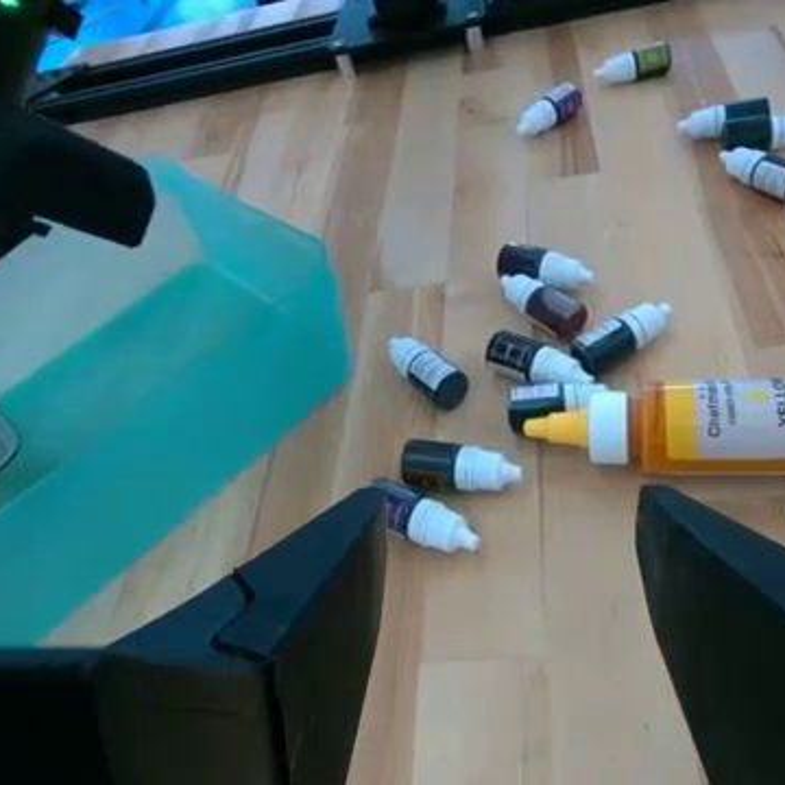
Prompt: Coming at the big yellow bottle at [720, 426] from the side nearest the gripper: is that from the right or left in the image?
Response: left

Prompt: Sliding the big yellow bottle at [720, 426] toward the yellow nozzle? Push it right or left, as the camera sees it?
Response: left

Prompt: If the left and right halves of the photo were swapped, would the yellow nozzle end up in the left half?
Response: yes

